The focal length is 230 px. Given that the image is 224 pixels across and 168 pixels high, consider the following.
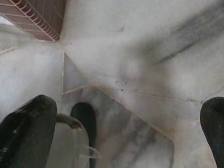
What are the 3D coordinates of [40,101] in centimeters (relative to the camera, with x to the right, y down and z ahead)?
(-2.9, 0.7, 9.0)

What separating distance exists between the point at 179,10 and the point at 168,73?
178 millimetres

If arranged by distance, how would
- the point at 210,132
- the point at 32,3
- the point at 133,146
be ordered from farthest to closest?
the point at 133,146 → the point at 32,3 → the point at 210,132

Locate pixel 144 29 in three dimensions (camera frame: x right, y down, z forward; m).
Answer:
(0.090, -0.148, 0.633)

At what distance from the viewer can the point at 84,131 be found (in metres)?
0.322

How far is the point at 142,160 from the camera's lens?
618 millimetres

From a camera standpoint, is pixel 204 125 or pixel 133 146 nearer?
pixel 204 125

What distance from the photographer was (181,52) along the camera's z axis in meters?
0.632

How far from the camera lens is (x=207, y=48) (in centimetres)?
63.2

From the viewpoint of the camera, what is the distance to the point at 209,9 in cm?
63.5

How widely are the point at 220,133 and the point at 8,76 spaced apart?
63.6 centimetres

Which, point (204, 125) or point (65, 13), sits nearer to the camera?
point (204, 125)

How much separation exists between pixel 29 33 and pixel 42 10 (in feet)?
0.393

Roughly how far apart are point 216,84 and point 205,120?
0.588 m

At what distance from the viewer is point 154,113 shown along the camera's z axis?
62.5cm

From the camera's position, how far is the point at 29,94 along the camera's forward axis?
2.056 feet

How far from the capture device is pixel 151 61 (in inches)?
24.84

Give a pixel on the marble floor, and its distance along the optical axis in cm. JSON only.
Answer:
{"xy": [166, 67], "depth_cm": 63.0}
